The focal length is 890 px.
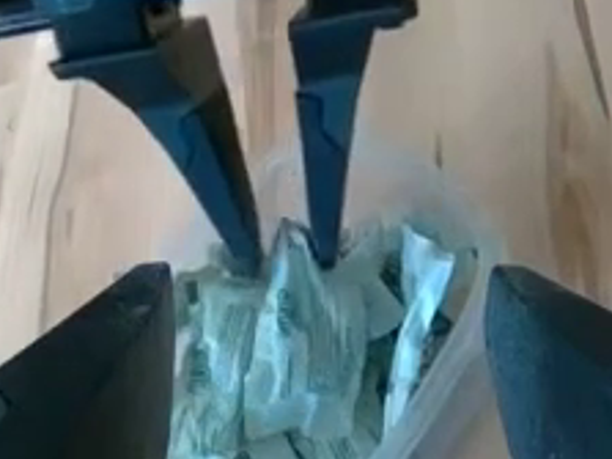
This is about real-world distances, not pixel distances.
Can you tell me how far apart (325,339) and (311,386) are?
0.01 meters

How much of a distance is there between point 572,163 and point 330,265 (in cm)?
8.8

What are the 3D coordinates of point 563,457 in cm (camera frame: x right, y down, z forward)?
(2.4, 2.2, 8.9)

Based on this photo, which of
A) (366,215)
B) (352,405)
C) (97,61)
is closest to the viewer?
(97,61)

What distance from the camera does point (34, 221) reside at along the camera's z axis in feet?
1.26

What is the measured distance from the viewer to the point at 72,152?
39.0 centimetres

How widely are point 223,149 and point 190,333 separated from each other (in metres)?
0.05

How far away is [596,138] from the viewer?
0.911 ft

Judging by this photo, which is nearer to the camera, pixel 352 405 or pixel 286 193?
pixel 352 405

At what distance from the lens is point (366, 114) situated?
1.062 ft

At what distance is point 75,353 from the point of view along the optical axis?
8.0 centimetres

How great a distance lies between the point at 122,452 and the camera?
0.08m

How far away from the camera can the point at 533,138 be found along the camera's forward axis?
0.29 metres

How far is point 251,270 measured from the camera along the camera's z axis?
0.812ft

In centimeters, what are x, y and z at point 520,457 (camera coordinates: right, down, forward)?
(2.3, 2.4, 9.9)

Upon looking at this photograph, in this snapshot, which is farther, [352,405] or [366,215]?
[366,215]

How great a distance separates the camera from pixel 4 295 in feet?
1.22

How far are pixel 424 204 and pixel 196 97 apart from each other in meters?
0.08

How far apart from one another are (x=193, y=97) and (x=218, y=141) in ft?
0.05

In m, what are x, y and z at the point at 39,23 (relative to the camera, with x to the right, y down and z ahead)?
(-0.070, -0.054, 0.224)

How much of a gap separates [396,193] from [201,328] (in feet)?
0.24

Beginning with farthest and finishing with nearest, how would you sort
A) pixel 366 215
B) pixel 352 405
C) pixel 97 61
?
pixel 366 215 → pixel 352 405 → pixel 97 61
